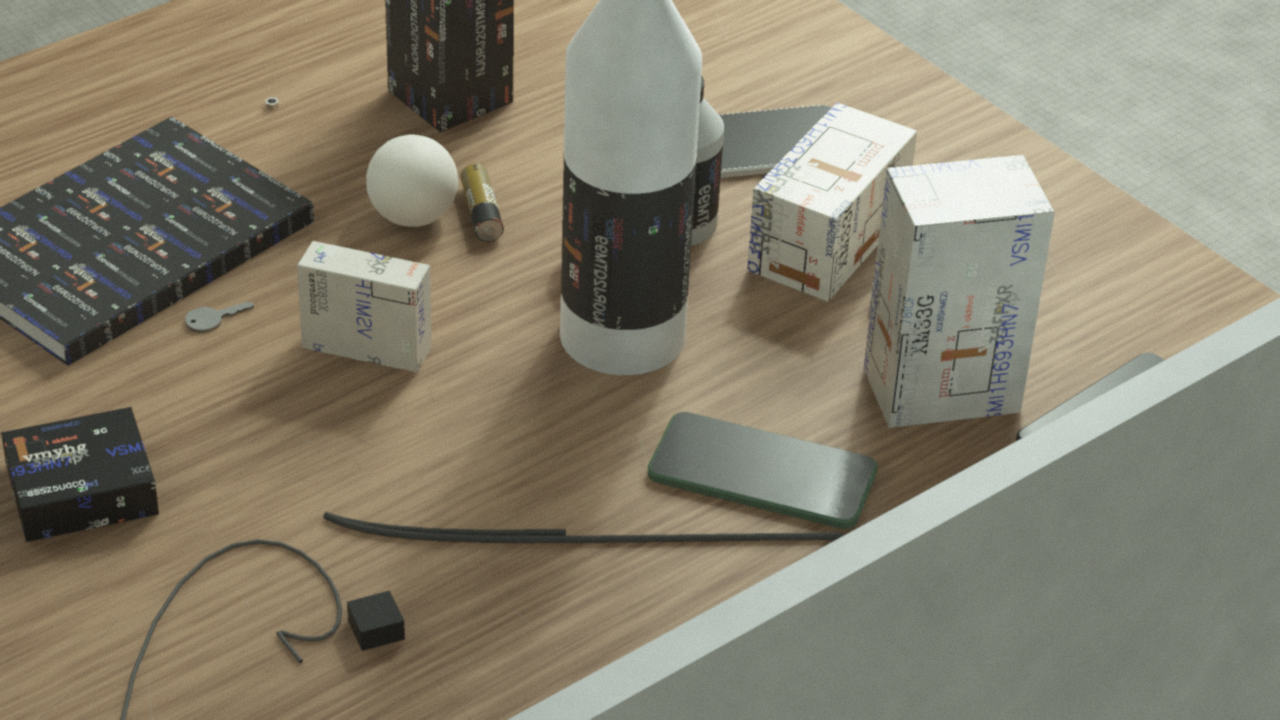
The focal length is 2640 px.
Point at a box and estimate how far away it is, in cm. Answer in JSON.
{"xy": [365, 306], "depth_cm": 178.8}
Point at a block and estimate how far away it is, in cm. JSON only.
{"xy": [376, 620], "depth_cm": 160.8}
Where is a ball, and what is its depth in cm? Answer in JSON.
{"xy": [412, 180], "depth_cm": 189.4}
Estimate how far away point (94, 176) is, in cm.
194.3
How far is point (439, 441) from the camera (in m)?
1.760
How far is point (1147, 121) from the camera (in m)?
3.673
